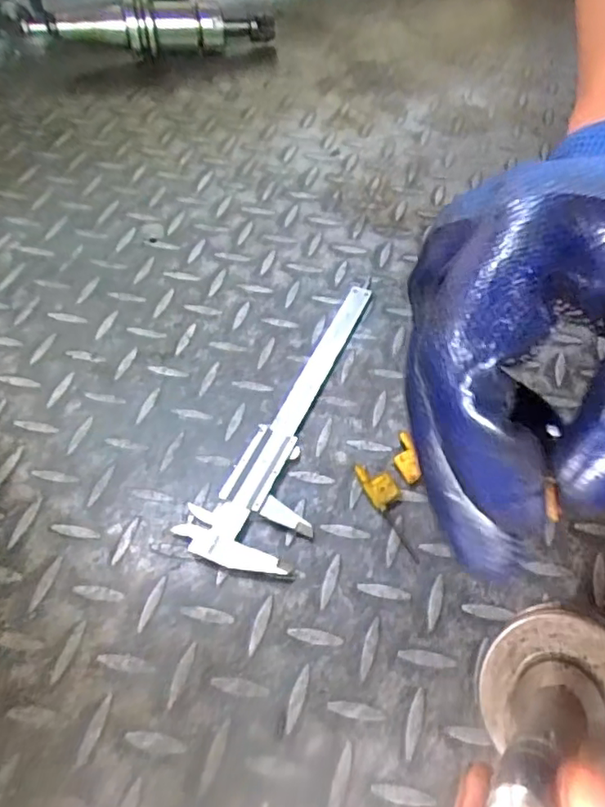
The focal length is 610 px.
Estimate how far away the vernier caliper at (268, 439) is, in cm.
40.6
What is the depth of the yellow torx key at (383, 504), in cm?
36.7
